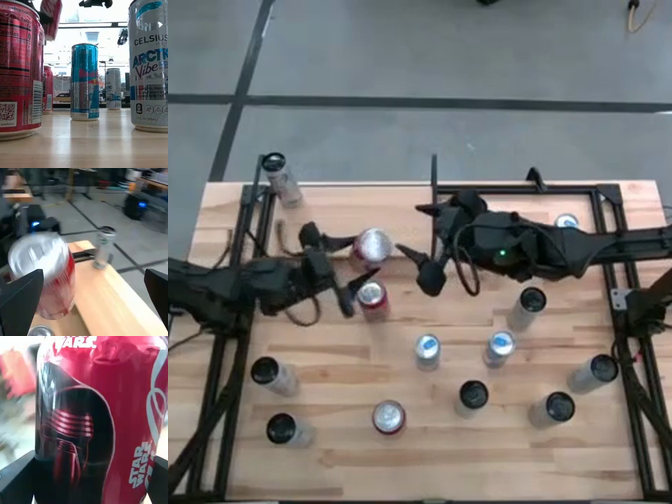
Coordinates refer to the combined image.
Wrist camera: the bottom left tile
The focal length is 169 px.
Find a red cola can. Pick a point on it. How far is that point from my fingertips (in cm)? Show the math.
Where the fingertips would meet: pixel (90, 458), depth ≈ 11.0 cm
Red cola can: pixel (104, 422), depth ≈ 6.7 cm
Ahead = object depth - fingertip depth = 6.7 - 11.0 = -4.3 cm
Right of the fingertips ≈ 0.2 cm
Down from the fingertips ≈ -2.1 cm
Total distance = √(ahead² + right² + down²) = √((-4.3)² + 0.2² + (-2.1)²) = 4.8 cm
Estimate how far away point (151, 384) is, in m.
0.066
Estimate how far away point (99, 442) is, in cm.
6.9
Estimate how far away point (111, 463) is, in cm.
7.1
